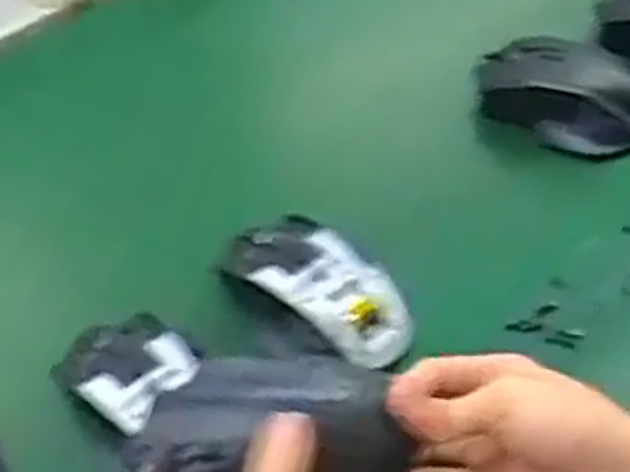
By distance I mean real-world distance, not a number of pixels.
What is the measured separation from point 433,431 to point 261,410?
0.245ft

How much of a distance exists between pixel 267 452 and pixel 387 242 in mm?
475

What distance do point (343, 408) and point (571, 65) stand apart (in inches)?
12.94

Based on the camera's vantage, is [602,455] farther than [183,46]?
No

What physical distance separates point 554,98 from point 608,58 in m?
0.048

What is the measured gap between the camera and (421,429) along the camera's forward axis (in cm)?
50.1

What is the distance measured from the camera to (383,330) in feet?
2.070

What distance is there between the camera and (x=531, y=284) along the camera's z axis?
3.030 feet

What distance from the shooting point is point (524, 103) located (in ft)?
2.387

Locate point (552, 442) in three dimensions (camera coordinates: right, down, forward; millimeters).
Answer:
(99, 86, 489)

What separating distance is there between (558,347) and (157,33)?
419 millimetres

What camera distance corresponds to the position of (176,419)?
1.597ft

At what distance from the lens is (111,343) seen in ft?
1.990

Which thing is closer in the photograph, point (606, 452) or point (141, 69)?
point (606, 452)

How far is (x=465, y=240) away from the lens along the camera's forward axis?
92.0 centimetres

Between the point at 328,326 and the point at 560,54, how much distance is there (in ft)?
0.795

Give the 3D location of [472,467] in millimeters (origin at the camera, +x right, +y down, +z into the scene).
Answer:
(71, 104, 531)

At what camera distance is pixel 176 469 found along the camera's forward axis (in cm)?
48.3

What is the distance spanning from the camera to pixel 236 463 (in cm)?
47.4

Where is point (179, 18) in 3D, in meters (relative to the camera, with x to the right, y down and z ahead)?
(-0.099, -0.160, 0.905)
